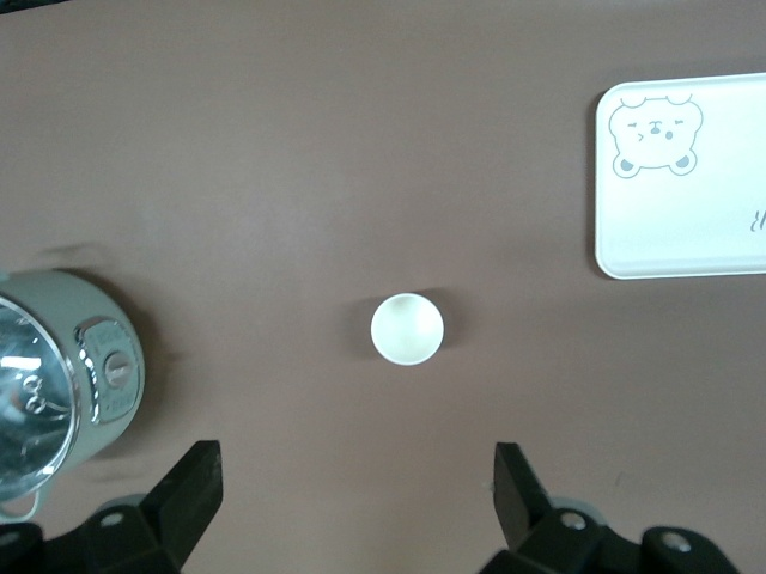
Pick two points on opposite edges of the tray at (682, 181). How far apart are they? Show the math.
Actual size ≈ 22.2 cm
Opposite edges: (679, 79), (679, 276)
Size in the image = 276 − 79 = 197 px
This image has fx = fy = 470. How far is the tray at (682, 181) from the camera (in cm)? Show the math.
Depth = focal length × actual size / size in the image = 470 × 22.2 / 197 = 53.0 cm
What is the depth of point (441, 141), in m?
0.547
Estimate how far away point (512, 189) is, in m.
0.548
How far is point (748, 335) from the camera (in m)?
0.550
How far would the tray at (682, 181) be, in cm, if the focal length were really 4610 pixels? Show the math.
Depth = focal length × actual size / size in the image = 4610 × 22.2 / 197 = 519.5 cm
